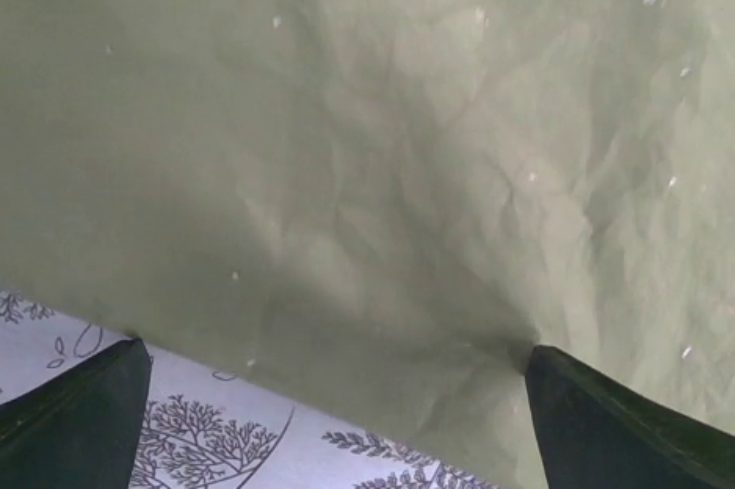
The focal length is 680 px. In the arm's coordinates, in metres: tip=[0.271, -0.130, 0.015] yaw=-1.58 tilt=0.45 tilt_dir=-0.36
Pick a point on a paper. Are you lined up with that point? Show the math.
Paper: pixel (369, 135)
Going straight down, the gripper lands at: (334, 333)
Error right in the image: about 0.008 m
Error up in the image: about 0.047 m
Image right, in the arm's axes = (cos(yaw), sin(yaw)) = (cos(-1.58), sin(-1.58)) = (-0.009, -1.000)
Image up, in the arm's axes = (-sin(yaw), cos(yaw)) = (1.000, -0.009)
Move = error right * image right + error up * image up = 0.008 * (-0.009, -1.000) + 0.047 * (1.000, -0.009) = (0.047, -0.008) m
New position = tip + move = (0.271, -0.130) + (0.047, -0.008) = (0.318, -0.138) m
Length of the move = sqrt(0.047^2 + (-0.008)^2) = 0.048 m
Lined up (within 0.02 m)? 0.048 >= 0.02, so no
